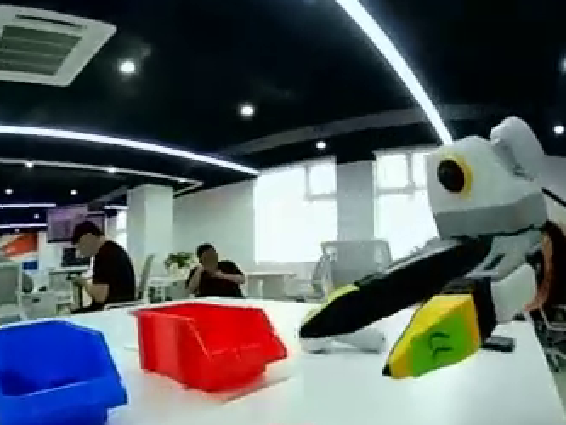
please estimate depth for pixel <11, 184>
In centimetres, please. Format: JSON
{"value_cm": 485.8}
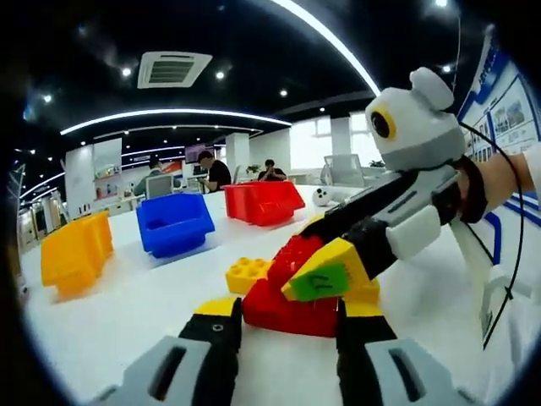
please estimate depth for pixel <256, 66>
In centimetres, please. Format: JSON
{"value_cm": 217.5}
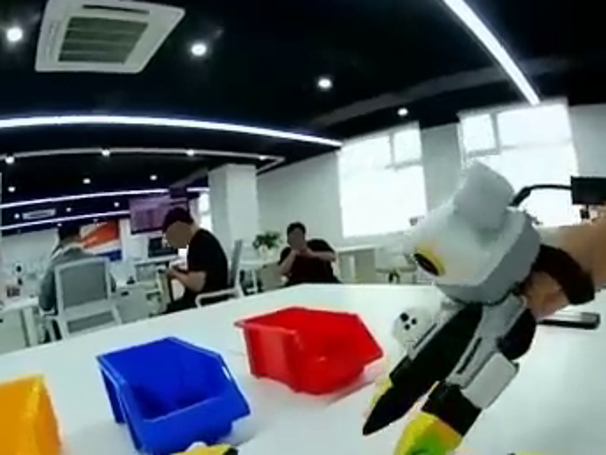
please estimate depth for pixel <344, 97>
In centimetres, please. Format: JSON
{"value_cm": 457.5}
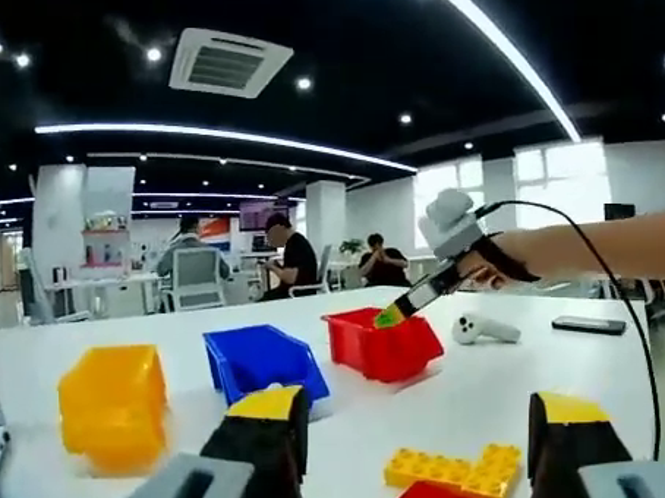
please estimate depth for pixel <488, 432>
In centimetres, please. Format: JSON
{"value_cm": 24.0}
